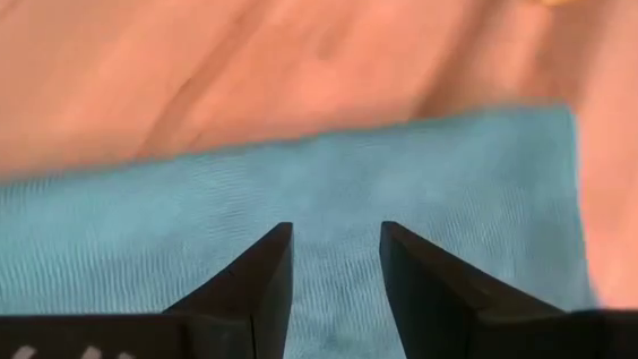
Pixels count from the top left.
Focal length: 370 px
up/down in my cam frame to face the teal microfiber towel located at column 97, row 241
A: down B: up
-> A
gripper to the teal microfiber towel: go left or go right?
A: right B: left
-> B
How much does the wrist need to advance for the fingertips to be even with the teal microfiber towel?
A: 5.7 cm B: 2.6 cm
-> B
